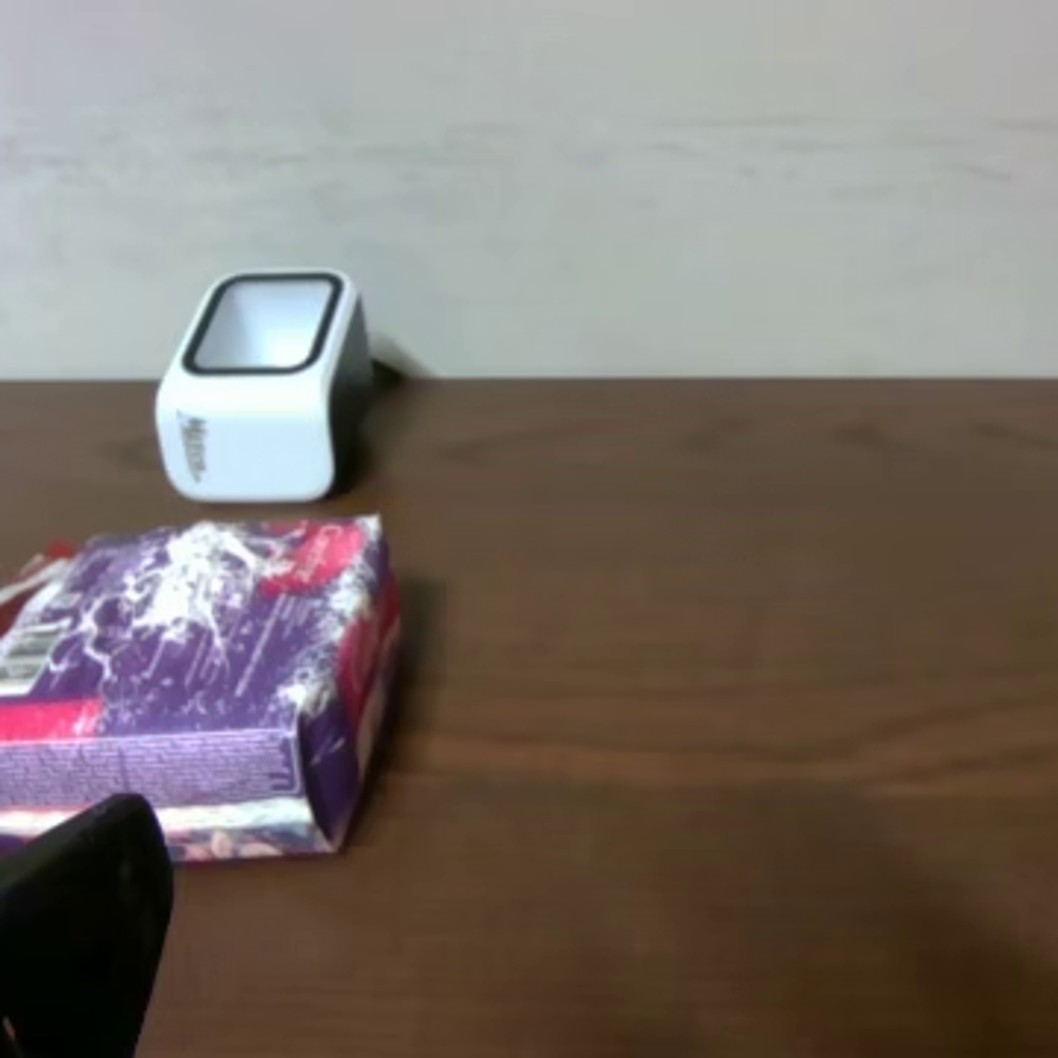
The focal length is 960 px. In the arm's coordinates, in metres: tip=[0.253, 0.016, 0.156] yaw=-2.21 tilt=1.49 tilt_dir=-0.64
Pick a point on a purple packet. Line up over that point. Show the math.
Purple packet: pixel (180, 686)
Going straight down, the gripper lands: below the image
Gap right in the image: about -0.134 m
Gap up in the image: about 0.153 m
Image right, in the arm's axes = (cos(yaw), sin(yaw)) = (cos(-2.21), sin(-2.21)) = (-0.597, -0.803)
Image up, in the arm's axes = (-sin(yaw), cos(yaw)) = (0.803, -0.597)
Move = gap right * image right + gap up * image up = -0.134 * (-0.597, -0.803) + 0.153 * (0.803, -0.597) = (0.203, 0.016) m
Target = tip + move = (0.253, 0.016) + (0.203, 0.016) = (0.456, 0.032) m
Distance to move = sqrt(0.203^2 + 0.016^2) = 0.204 m
Lined up already (within 0.02 m)? 0.204 >= 0.02, so no
